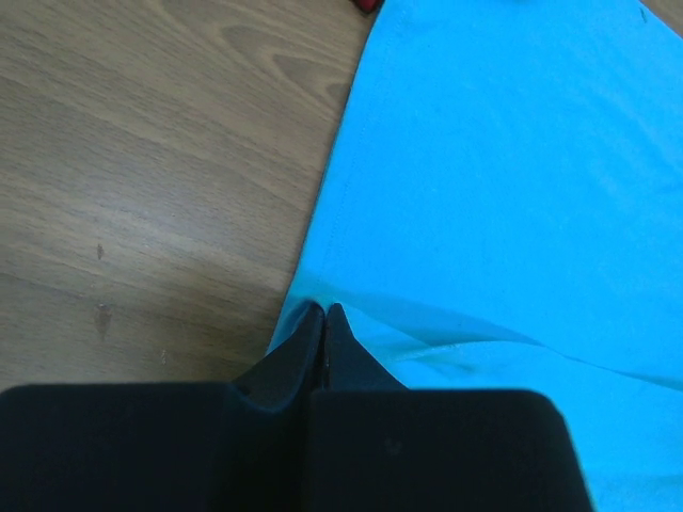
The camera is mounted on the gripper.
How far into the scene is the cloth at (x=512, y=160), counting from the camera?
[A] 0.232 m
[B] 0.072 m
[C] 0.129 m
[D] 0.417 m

[A] 0.232 m

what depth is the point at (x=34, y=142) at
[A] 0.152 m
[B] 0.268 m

[A] 0.152 m

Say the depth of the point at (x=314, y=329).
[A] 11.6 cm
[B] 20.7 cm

[A] 11.6 cm

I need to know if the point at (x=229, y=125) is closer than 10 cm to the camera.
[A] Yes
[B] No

[B] No

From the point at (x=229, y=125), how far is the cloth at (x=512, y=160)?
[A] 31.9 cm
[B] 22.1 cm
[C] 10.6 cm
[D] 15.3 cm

[D] 15.3 cm

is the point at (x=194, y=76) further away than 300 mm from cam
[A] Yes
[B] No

[B] No

